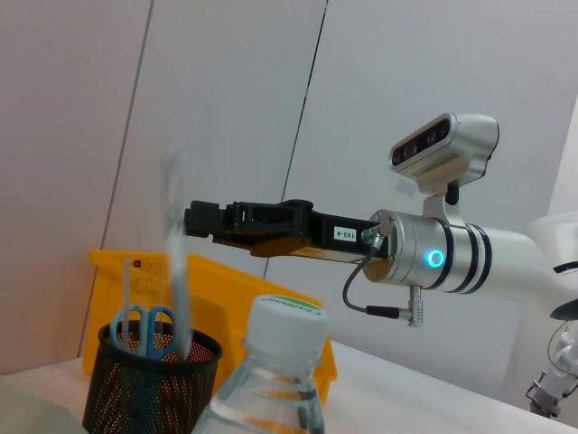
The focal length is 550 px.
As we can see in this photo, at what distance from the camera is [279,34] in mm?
792

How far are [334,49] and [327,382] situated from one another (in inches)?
23.11

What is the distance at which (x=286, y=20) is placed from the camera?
2.629 feet

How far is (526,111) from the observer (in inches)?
31.81

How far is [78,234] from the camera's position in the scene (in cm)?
53.0

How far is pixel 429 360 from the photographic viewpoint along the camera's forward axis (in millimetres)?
860

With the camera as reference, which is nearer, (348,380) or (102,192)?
(102,192)

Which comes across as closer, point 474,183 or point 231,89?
point 231,89

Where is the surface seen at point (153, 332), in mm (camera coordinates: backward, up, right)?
(-386, -79, -91)

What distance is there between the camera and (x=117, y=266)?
1.635 feet

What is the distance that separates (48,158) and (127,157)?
0.097 metres

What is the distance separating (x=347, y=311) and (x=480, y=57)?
44.1 centimetres

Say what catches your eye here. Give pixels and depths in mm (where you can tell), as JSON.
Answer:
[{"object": "holder", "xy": [148, 384], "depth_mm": 333}, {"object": "scissors", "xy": [143, 328], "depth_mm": 382}, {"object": "ruler", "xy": [174, 262]}]

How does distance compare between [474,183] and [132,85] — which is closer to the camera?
[132,85]

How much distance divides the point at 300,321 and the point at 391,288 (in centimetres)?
69.3

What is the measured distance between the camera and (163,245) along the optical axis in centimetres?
65.6

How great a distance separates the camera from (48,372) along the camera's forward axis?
20.79 inches

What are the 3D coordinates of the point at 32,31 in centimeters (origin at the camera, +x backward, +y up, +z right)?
(-44.0, 14.9, -19.8)
